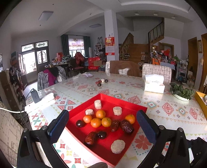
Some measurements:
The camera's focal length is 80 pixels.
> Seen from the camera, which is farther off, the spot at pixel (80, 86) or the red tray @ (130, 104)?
The spot at pixel (80, 86)
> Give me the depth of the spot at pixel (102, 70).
Around 277.4 cm
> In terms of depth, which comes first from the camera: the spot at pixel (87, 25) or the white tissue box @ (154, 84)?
The white tissue box @ (154, 84)
